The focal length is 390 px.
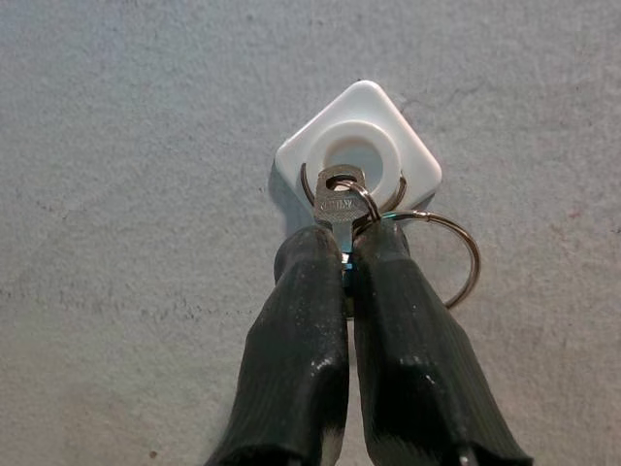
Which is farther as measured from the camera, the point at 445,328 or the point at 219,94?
the point at 219,94

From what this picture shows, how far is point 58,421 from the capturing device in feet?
0.598

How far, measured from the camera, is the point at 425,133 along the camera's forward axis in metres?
0.118

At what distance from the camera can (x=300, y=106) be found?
126 millimetres

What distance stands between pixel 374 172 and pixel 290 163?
0.027 m

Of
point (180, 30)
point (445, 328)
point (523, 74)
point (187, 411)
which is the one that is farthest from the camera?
point (187, 411)

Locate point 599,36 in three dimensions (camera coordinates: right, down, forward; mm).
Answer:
(74, -49, 102)

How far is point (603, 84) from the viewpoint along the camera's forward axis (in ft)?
0.342

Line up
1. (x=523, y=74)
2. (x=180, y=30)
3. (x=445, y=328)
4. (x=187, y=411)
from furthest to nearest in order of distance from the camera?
(x=187, y=411) > (x=180, y=30) > (x=523, y=74) > (x=445, y=328)

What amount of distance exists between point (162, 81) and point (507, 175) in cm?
11.7

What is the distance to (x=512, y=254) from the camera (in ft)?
0.384

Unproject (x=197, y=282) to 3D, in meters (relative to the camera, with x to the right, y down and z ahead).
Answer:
(-0.043, 0.021, 0.150)

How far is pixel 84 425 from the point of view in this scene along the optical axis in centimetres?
17.8

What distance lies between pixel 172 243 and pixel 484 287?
0.110m

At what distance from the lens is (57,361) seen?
0.176 meters

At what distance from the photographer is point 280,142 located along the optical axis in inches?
5.12

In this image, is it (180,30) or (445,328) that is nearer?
(445,328)

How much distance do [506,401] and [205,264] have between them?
0.112 m

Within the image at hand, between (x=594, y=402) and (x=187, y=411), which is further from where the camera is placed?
(x=187, y=411)

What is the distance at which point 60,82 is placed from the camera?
0.489 ft

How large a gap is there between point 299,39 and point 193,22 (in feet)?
0.123

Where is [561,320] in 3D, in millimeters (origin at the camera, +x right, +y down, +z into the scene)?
(74, 28, 117)

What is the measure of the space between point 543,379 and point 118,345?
159 mm
